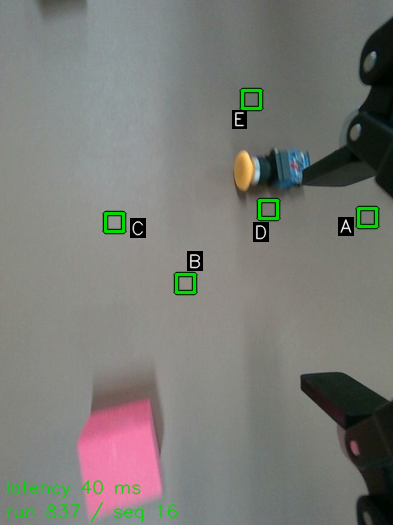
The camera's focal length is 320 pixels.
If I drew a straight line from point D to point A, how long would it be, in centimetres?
12.6 centimetres
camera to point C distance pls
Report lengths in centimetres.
32.7 centimetres
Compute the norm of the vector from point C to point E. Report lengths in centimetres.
21.3 centimetres
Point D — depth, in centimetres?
35.9 centimetres
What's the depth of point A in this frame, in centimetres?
38.0 centimetres
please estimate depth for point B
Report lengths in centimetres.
33.4 centimetres
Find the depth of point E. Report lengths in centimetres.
36.7 centimetres
